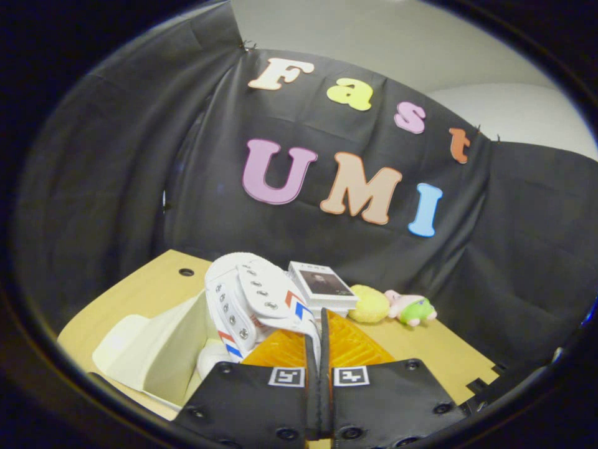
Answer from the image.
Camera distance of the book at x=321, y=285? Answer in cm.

57.1

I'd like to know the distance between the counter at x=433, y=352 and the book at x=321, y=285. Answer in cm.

43.7

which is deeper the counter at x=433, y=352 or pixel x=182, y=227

pixel x=182, y=227

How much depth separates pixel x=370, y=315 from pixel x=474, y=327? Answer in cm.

10.3

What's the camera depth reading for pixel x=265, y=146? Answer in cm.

80.3

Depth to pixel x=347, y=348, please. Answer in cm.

8.8

